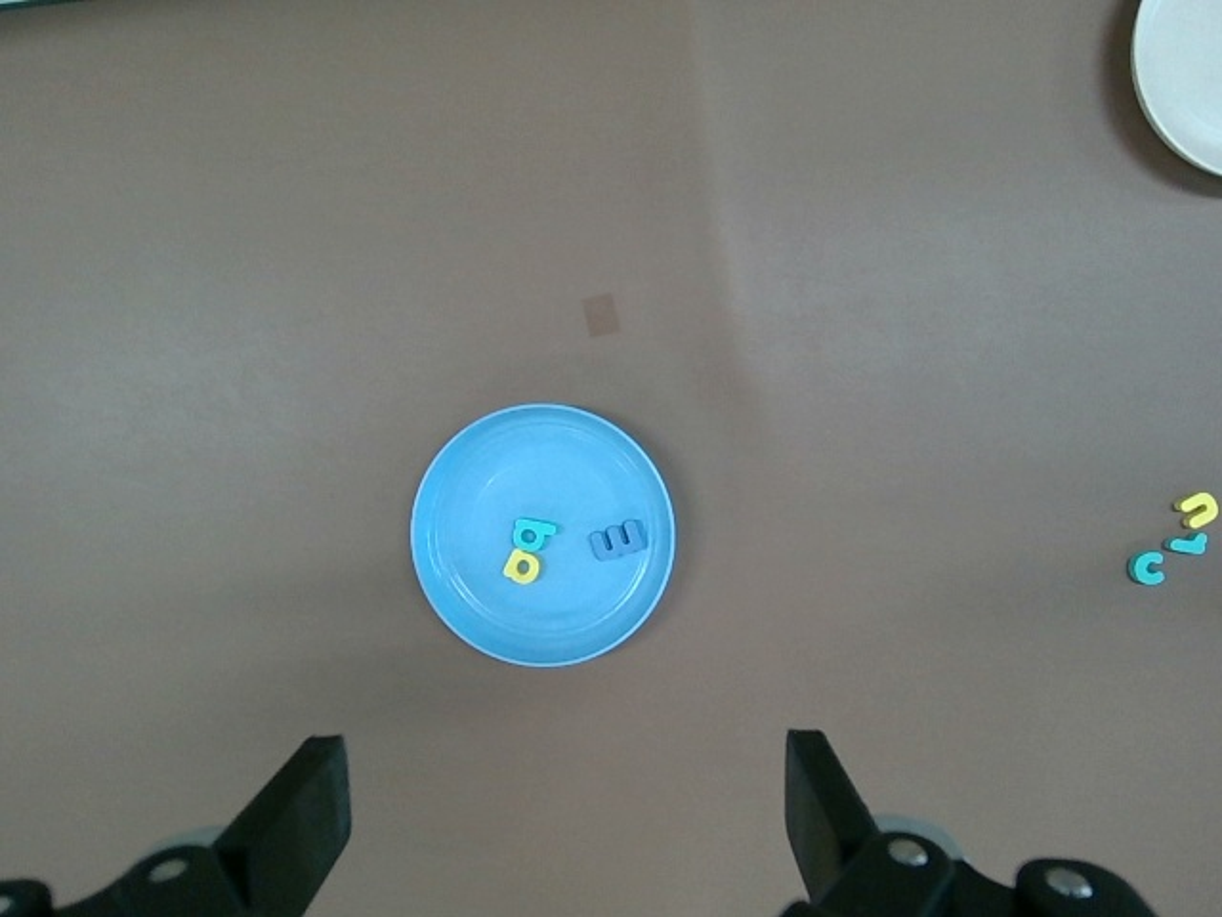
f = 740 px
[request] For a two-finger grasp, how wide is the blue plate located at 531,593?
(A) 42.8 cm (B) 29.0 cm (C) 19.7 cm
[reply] C
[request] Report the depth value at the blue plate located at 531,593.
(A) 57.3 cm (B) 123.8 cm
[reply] A
